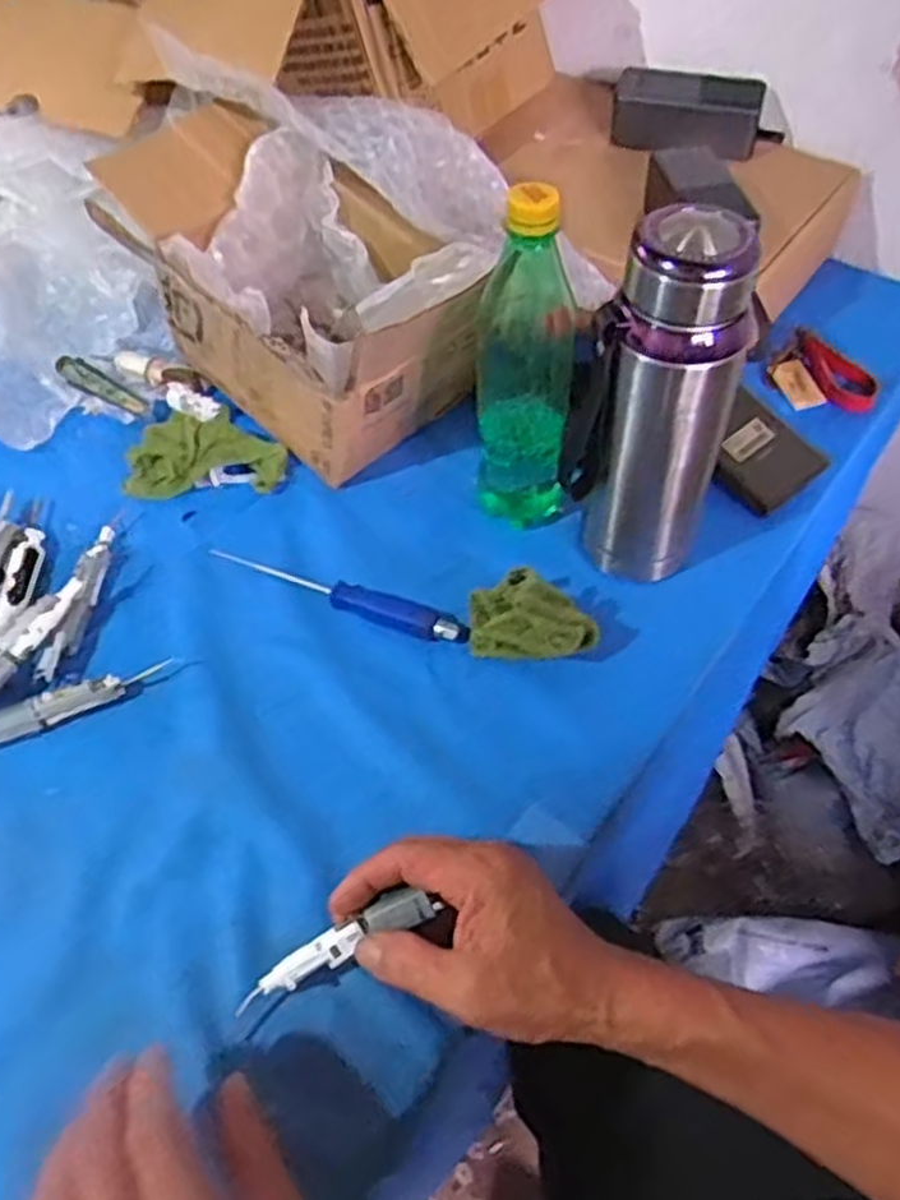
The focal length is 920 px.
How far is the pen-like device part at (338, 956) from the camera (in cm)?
45.9
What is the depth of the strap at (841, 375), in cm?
76.1
